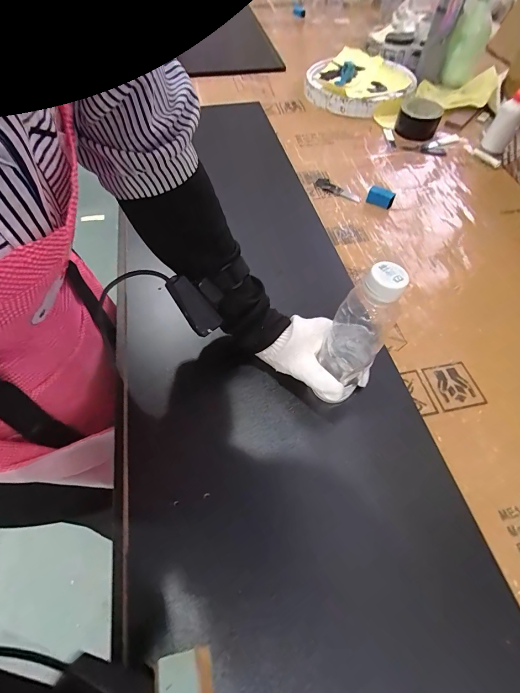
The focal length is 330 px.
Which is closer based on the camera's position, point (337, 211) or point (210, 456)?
point (210, 456)

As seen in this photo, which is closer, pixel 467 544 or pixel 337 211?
pixel 467 544

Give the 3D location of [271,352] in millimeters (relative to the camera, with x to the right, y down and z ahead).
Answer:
(14, 7, 391)

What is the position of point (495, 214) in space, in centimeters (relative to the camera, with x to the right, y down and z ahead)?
(47.4, -26.6, 66.8)

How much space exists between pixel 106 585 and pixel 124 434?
33.57 inches

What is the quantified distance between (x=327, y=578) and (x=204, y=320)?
0.30 meters

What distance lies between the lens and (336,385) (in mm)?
346

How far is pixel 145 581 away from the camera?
1.018 ft

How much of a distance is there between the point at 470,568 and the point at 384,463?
11.6 centimetres

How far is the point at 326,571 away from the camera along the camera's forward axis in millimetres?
345

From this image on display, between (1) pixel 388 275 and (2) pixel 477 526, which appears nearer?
(1) pixel 388 275

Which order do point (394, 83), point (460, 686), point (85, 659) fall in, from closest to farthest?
1. point (85, 659)
2. point (460, 686)
3. point (394, 83)

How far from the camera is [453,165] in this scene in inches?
28.73

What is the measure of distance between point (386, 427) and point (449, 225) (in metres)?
0.42

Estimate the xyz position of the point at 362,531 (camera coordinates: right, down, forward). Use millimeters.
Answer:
(110, 199, 359)

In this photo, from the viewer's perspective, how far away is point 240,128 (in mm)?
795

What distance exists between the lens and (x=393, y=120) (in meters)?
0.75

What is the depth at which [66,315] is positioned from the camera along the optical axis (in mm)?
372

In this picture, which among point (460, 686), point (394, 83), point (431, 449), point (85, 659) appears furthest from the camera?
point (394, 83)

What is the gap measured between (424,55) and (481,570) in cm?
104.5

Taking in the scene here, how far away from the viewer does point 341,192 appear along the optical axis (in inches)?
25.43

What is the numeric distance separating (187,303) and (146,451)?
0.563ft

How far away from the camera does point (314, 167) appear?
0.69 metres
